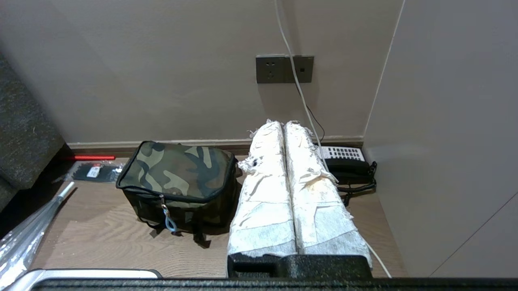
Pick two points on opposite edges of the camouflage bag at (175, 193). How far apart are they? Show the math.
Real size ~ 25.6 cm
Edges: (165, 226), (191, 146)
Apparent size = sqrt((191 - 165)**2 + (226 - 146)**2) = 84 px
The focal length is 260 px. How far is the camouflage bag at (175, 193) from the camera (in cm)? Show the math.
Distance from the camera = focal length * real size / apparent size = 260 * 25.6 / 84 = 79.2 cm
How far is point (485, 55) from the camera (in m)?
0.436
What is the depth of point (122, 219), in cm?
86.6
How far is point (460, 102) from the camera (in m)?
0.495
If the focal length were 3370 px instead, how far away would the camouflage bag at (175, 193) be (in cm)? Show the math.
Distance from the camera = focal length * real size / apparent size = 3370 * 25.6 / 84 = 1027.0 cm
